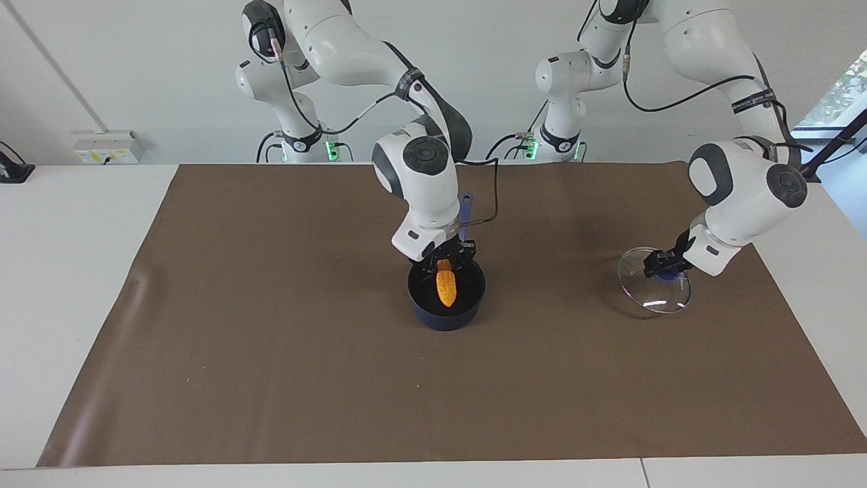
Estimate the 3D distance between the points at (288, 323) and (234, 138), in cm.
132.8
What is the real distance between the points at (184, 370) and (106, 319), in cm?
24.1
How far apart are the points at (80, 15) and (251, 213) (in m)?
1.064
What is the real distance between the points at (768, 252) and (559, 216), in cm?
54.0
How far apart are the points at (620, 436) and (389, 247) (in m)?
0.654
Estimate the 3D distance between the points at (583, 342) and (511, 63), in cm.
120.9
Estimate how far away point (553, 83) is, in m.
1.117
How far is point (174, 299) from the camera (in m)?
0.965
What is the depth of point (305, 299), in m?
0.973
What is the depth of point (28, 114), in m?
1.765
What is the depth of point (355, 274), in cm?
101.6
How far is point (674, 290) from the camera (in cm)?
100.4
